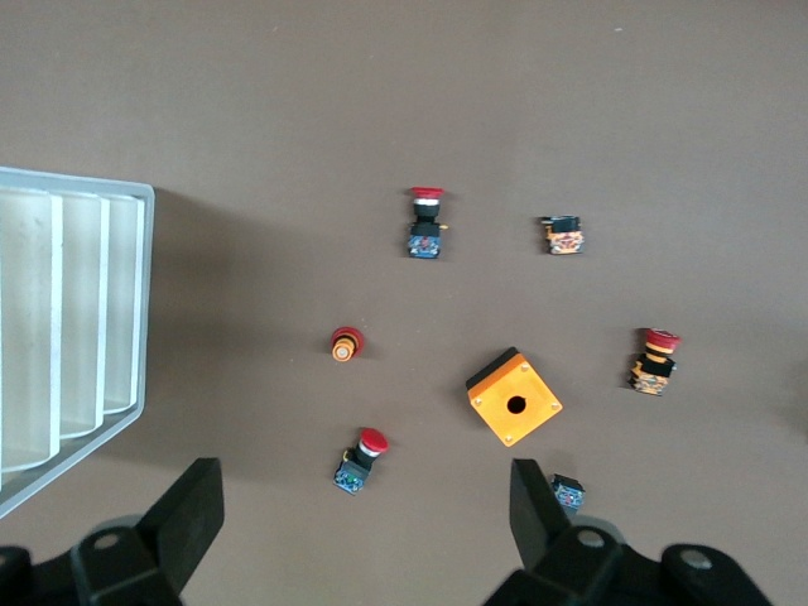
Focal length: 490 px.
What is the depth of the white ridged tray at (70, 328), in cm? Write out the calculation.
Physical size ≈ 28.3 cm
Opposite edges: (77, 177), (77, 462)
Size in the image = 462 - 177 = 285 px
Distance = focal length · physical size / size in the image = 490 · 28.3 / 285 = 48.7 cm
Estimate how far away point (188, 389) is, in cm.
61.3
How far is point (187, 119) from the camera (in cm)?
55.0
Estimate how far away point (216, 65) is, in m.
0.539
